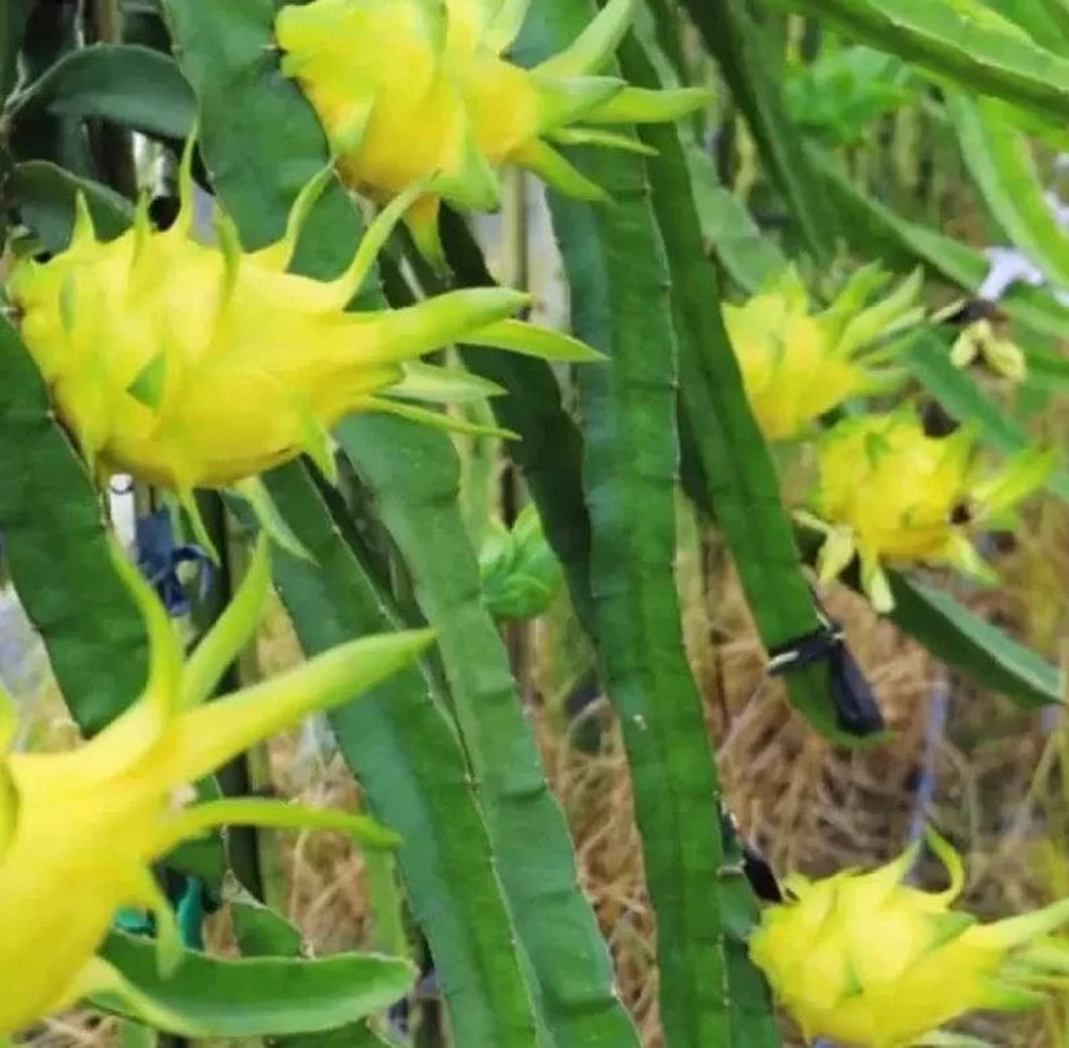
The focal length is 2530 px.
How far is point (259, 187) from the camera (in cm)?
95.1
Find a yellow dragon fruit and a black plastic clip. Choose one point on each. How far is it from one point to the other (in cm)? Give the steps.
Yellow dragon fruit: at (910, 497), depth ≈ 125.3 cm
Black plastic clip: at (840, 675), depth ≈ 120.8 cm
Offset across the image ≈ 9.4 cm
Depth offset = 125.3 − 120.8 = 4.5 cm
Straight-line distance = √(offset across the image² + depth offset²) = √(9.4² + 4.5²) = 10.4 cm
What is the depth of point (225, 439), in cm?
83.5
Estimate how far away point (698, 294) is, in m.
1.160
